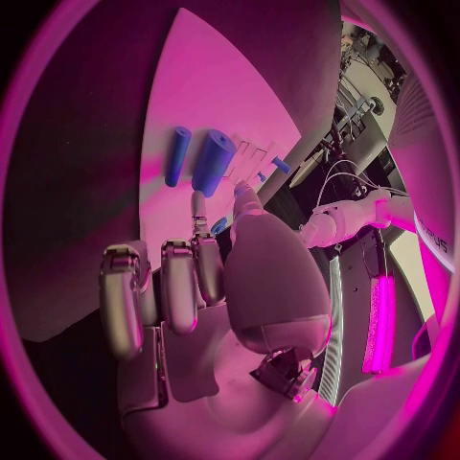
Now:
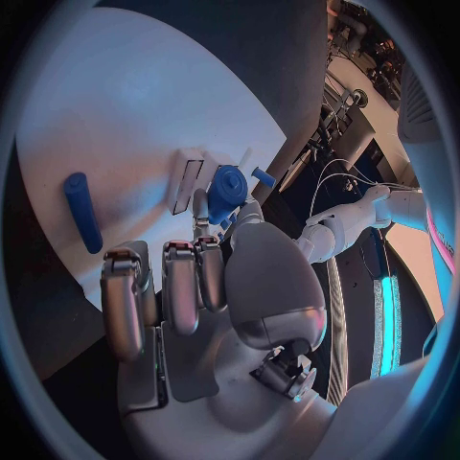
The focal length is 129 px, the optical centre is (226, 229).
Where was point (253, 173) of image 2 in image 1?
[273, 161]
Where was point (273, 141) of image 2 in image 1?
[290, 137]
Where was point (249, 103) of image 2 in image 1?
[279, 109]
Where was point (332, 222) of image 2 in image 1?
[335, 213]
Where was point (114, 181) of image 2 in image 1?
[198, 142]
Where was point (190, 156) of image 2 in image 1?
[243, 139]
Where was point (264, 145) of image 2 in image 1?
[284, 139]
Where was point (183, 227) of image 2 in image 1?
[219, 193]
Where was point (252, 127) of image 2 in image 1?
[278, 126]
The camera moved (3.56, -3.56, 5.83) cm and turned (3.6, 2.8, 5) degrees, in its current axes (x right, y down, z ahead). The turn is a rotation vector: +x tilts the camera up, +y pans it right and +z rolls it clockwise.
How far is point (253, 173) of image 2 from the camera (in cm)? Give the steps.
Same point in image 1: (273, 161)
Lens distortion: too large to triangulate
Estimated depth ≈ 23.7 cm
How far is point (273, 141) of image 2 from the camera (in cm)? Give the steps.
Same point in image 1: (290, 137)
Lens distortion: too large to triangulate
Estimated depth ≈ 22.7 cm
